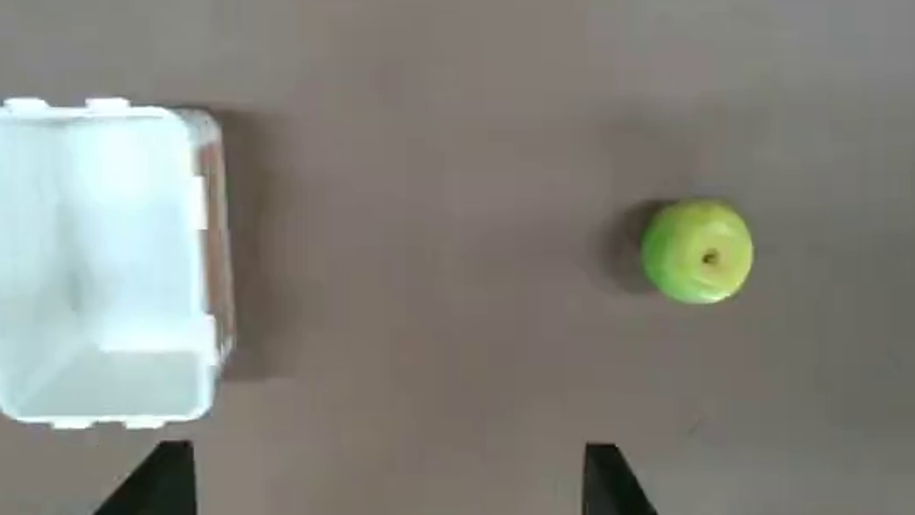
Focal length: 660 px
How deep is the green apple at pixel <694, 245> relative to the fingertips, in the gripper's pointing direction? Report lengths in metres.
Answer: About 0.35 metres along the axis.
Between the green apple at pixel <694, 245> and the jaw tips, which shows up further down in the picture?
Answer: In the picture, the jaw tips appear further down.
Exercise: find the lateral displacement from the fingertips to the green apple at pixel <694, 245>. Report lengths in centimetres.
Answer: Looks like 20 centimetres to the right.
